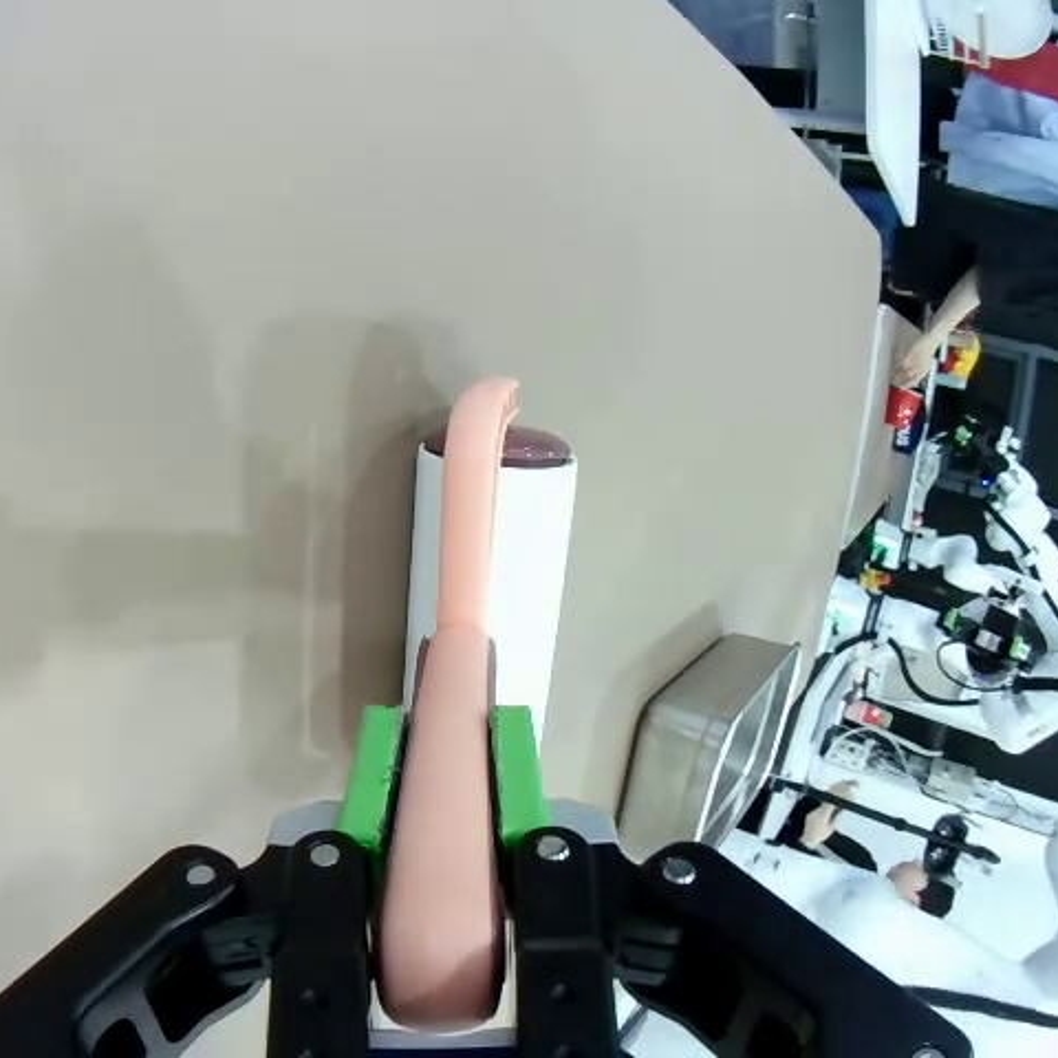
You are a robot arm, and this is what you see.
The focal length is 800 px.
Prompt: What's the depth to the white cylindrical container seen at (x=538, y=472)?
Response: 207 mm.

